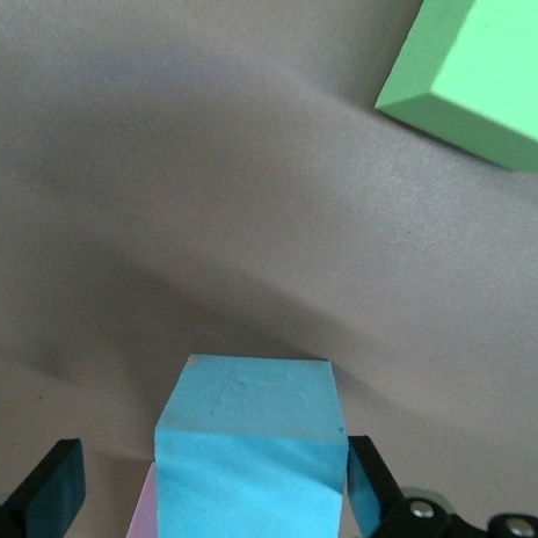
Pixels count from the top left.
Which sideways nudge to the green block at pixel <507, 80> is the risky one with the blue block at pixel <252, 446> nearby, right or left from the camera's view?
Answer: Left.
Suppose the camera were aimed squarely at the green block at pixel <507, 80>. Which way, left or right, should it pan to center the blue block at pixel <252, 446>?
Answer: Left.
